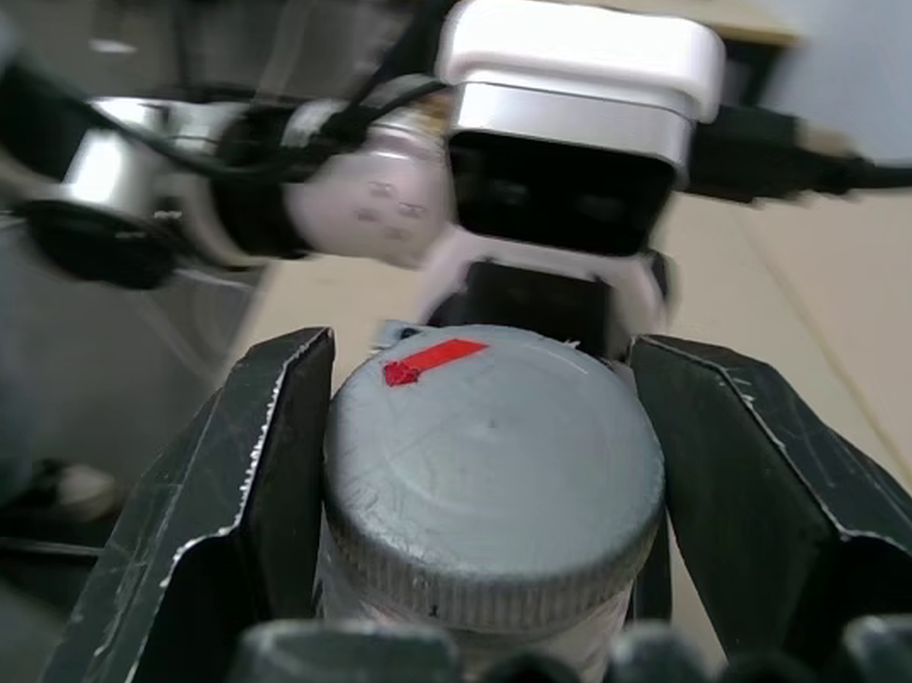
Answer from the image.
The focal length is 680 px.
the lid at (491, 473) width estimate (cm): 4
